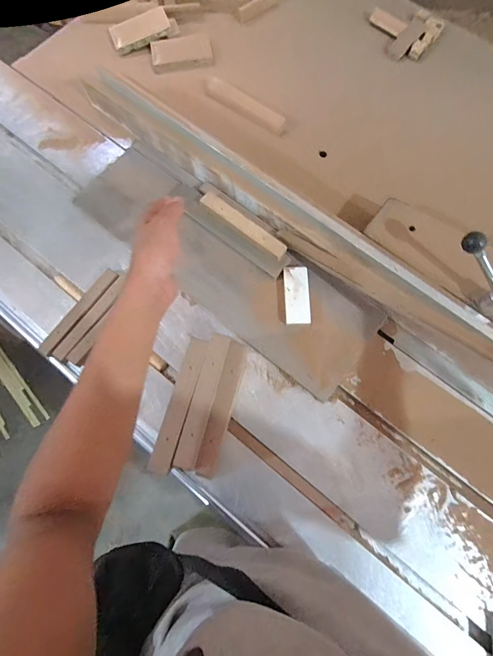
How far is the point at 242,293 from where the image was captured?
0.595 metres

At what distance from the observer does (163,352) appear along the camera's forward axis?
564mm

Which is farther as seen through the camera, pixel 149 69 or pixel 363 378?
pixel 149 69

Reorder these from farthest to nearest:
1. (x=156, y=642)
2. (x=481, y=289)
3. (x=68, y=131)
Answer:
(x=68, y=131) → (x=481, y=289) → (x=156, y=642)

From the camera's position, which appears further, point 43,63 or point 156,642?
point 43,63

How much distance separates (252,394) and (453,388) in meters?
0.328

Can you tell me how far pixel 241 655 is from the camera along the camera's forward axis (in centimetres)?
17.0

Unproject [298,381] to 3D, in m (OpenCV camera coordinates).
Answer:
(0.085, 0.088, 0.550)

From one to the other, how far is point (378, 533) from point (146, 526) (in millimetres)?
1052

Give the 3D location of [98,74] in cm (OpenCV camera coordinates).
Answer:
(-27.5, -47.3, 63.1)

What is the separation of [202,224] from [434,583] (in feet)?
2.179

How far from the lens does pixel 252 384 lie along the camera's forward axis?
0.552m

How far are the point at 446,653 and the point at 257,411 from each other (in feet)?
1.326

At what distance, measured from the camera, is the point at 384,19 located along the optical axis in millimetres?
743

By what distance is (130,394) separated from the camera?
0.335 meters

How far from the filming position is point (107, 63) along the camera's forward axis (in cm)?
72.8

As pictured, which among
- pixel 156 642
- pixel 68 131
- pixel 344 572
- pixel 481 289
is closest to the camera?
pixel 156 642

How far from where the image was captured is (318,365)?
0.558 m

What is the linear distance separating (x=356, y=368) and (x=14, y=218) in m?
0.662

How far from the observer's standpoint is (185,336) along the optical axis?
0.575 meters

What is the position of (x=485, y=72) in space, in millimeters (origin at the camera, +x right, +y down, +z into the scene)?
(510, -544, 720)

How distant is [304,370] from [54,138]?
667 mm
